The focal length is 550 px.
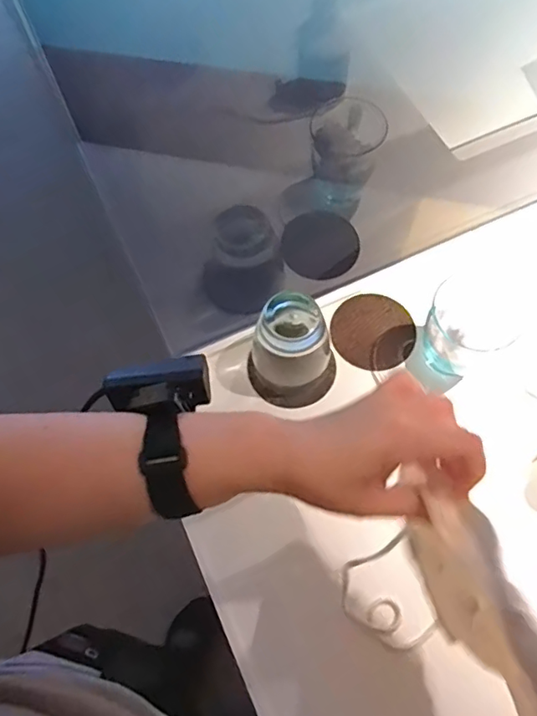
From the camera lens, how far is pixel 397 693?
1.590ft

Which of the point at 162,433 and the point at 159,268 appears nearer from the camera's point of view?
the point at 162,433

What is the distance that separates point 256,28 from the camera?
845mm

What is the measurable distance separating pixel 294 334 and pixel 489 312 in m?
0.244

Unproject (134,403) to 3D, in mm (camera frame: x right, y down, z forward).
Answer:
(-90, 30, 369)

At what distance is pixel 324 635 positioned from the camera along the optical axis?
1.672ft

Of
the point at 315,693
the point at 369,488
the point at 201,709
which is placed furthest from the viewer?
the point at 201,709

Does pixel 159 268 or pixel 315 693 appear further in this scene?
pixel 159 268

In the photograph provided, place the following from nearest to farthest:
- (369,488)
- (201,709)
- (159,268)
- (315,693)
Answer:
(369,488), (315,693), (159,268), (201,709)

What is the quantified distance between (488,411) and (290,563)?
26.0 centimetres

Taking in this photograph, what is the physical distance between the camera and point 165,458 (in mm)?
338

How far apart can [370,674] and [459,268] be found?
44.6cm

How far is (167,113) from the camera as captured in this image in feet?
2.251

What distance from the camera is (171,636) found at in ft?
3.790

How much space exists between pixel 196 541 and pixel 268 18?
2.502 feet

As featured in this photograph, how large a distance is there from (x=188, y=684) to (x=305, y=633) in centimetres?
74.6

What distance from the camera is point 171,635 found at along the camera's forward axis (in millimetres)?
1161

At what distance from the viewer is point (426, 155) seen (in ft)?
2.305

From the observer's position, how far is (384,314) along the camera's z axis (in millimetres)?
634

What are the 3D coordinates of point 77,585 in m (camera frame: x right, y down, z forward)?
(-0.393, 0.469, 1.135)

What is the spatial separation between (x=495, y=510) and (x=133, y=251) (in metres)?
0.449

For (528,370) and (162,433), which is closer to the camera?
(162,433)

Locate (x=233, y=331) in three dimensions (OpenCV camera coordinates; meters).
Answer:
(-0.039, -0.030, 0.625)
